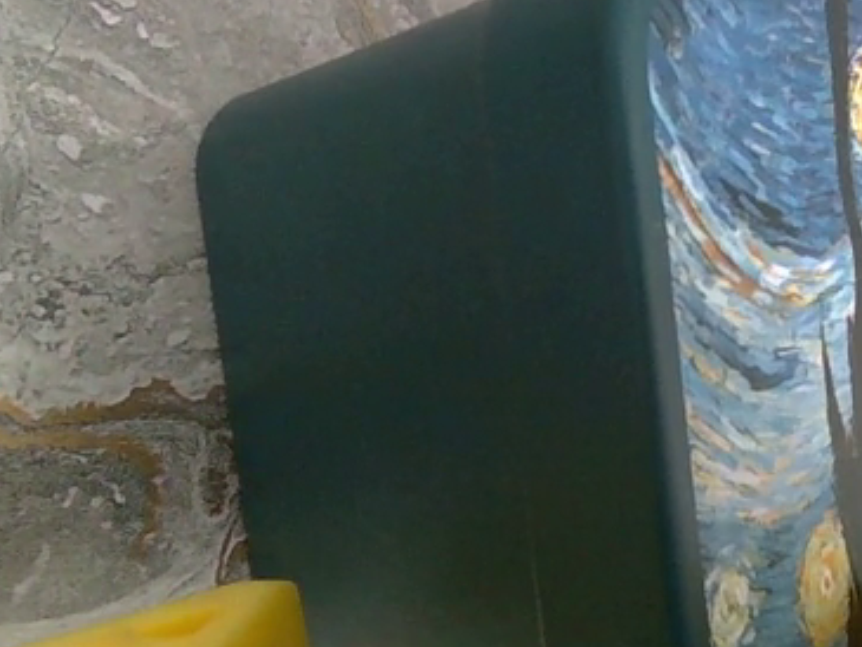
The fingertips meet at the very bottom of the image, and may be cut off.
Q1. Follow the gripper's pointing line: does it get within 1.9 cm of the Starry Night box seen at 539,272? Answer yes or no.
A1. no

